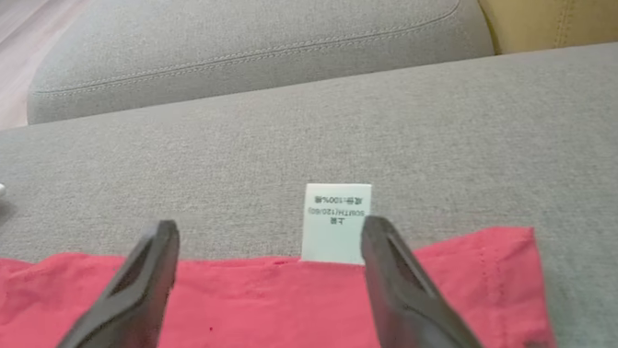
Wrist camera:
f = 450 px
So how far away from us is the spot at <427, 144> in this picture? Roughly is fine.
Approx. 24 cm
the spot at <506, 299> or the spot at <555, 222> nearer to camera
The spot at <506, 299>
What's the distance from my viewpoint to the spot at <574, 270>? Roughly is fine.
Approx. 17 cm
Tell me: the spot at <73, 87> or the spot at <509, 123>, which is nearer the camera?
The spot at <509, 123>
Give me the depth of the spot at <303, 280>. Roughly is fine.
Approx. 18 cm
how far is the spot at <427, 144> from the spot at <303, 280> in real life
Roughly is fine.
Approx. 11 cm
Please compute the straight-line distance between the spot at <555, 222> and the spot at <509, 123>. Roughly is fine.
Approx. 7 cm
